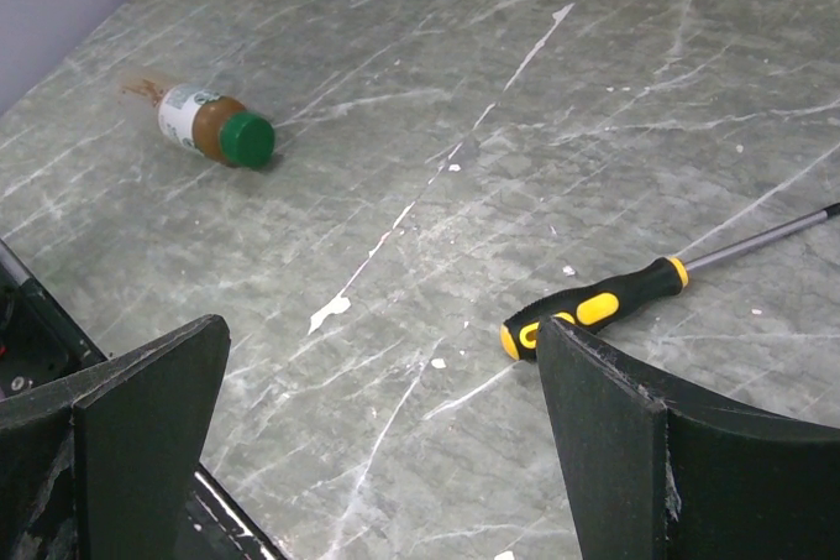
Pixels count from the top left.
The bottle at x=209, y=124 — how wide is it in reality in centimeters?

4.8

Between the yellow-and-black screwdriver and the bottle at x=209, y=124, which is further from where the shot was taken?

bottle

